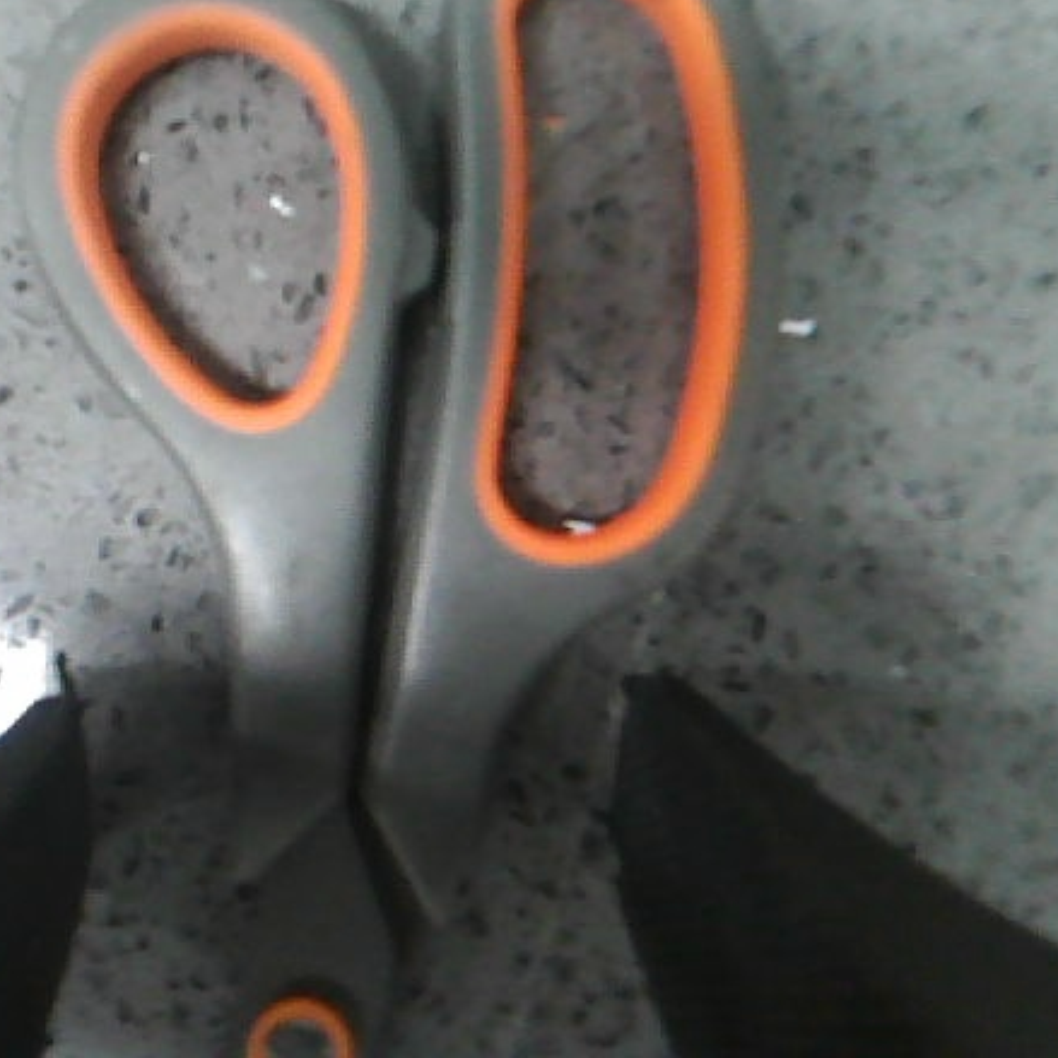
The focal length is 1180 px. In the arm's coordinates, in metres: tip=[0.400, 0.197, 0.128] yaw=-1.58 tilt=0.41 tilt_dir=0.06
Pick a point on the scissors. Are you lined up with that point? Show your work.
Scissors: at (384, 659)
Where the gripper would land: (370, 772)
Offset right in the image: about 0.002 m
Offset up in the image: about 0.011 m
Image right, in the arm's axes = (cos(yaw), sin(yaw)) = (cos(-1.58), sin(-1.58)) = (-0.009, -1.000)
Image up, in the arm's axes = (-sin(yaw), cos(yaw)) = (1.000, -0.009)
Move = offset right * image right + offset up * image up = 0.002 * (-0.009, -1.000) + 0.011 * (1.000, -0.009) = (0.011, -0.002) m
Target = tip + move = (0.400, 0.197) + (0.011, -0.002) = (0.411, 0.195) m
Distance to move = sqrt(0.011^2 + (-0.002)^2) = 0.011 m
Lined up (within 0.02 m)? 0.011 < 0.02, so yes
